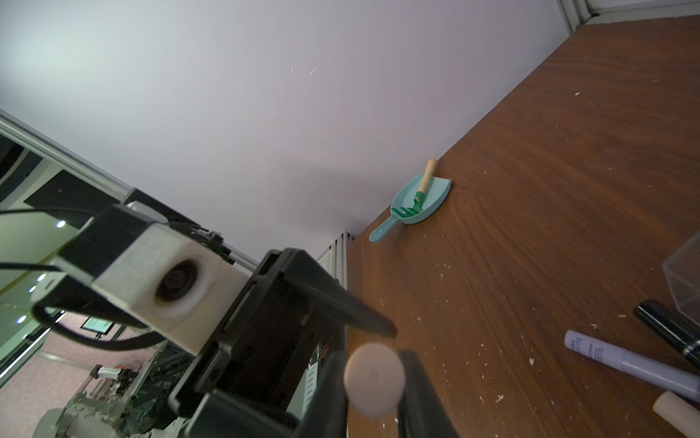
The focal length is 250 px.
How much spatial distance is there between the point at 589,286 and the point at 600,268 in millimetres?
23

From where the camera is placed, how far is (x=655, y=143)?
28.5cm

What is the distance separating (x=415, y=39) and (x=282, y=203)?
0.490 meters

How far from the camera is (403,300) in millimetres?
455

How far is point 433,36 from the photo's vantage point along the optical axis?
1.720ft

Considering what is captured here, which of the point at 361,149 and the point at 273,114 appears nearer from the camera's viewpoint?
the point at 273,114

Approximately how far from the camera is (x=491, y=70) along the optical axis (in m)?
0.554

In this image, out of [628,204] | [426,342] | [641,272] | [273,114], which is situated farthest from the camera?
[273,114]

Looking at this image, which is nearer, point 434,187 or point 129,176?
point 434,187

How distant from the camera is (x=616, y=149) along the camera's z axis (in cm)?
31.6

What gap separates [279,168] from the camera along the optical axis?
660 mm

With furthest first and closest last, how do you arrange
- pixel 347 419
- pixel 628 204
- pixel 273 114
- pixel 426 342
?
pixel 273 114
pixel 426 342
pixel 628 204
pixel 347 419

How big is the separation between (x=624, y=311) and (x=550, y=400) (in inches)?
4.20

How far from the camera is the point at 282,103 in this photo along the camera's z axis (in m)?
0.581

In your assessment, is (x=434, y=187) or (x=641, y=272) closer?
(x=641, y=272)

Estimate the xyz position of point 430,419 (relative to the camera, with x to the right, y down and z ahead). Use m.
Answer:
(0.020, 0.047, 0.062)

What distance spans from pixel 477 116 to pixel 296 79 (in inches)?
17.14

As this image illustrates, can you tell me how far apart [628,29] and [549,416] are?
59.1cm

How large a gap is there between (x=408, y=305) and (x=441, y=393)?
0.467 ft

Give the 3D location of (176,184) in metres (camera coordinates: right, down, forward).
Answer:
(-0.451, -0.085, 0.674)

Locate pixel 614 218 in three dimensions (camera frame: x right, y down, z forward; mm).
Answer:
(306, 0, 275)

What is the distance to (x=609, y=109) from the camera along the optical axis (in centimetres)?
35.5

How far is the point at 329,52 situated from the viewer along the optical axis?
0.535 m
